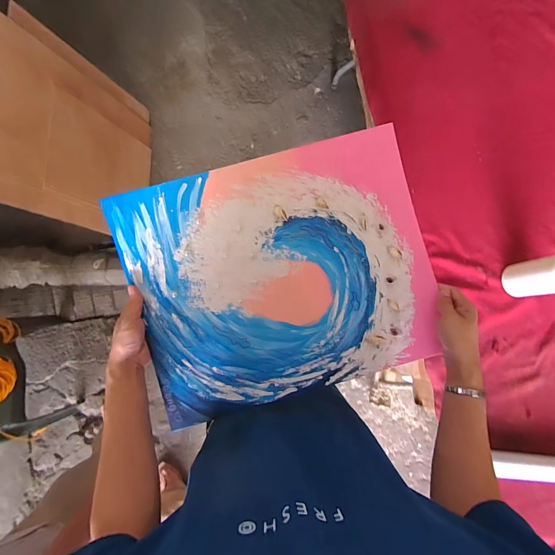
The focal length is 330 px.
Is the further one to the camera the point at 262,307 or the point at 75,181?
the point at 75,181

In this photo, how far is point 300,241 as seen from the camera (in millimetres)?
550

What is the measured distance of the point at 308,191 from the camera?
54.6 cm

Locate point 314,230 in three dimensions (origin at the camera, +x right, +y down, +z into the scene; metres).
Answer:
(0.063, -0.079, 0.551)

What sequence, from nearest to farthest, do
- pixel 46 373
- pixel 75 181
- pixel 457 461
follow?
pixel 457 461 < pixel 75 181 < pixel 46 373

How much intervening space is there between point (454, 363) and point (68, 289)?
1568 millimetres

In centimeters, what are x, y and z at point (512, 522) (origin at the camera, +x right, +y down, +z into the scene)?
(25.9, 27.0, 35.8)

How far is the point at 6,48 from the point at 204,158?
2.445 feet

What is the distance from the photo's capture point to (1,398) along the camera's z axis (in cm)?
103.8

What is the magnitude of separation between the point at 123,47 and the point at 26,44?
2.301ft

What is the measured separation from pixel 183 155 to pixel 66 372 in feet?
3.645

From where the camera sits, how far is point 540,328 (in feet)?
2.412

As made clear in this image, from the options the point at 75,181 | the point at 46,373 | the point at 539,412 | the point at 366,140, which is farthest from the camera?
the point at 46,373

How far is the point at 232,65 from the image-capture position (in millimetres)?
1631

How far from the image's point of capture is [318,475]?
14.10 inches

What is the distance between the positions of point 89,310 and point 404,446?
5.011ft

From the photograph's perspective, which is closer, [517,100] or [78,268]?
[517,100]

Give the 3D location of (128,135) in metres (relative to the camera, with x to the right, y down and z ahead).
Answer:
(-0.650, -0.618, 1.421)

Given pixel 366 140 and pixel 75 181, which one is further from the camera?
pixel 75 181

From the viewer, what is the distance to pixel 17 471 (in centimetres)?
139.1

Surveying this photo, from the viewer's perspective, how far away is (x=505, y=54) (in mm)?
808

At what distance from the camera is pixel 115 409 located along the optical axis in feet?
1.584

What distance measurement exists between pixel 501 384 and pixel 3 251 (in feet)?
6.199
